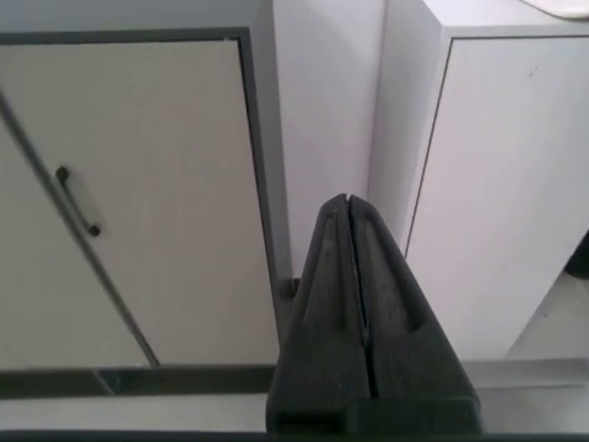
The distance from the camera to point column 12, row 252 is 61.9 cm.
Point column 562, row 352 lies at roughly 87.2 cm from the camera.
Point column 192, row 420 lies at roughly 96.0 cm from the camera.
Point column 39, row 113 appears at a camera distance of 45.7 cm.
Comparing point column 4, row 392 with point column 454, row 101, the object at greater depth is point column 4, row 392.
The 3D distance between point column 39, row 113 and point column 4, row 392 comes to 88.8 cm.
The segment joining point column 233, row 227 and point column 12, row 252 has a length of 34.3 cm.
